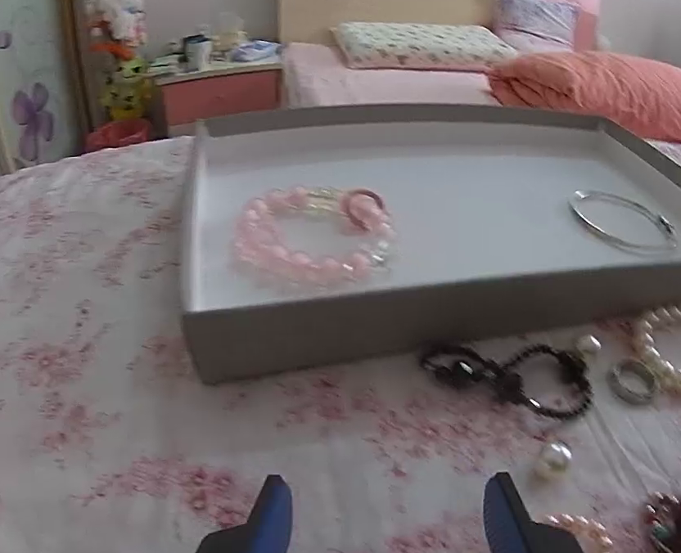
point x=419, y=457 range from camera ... 16 cm.
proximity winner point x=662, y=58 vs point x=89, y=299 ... Point x=89, y=299.
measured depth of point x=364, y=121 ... 35 cm.
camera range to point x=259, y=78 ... 179 cm.
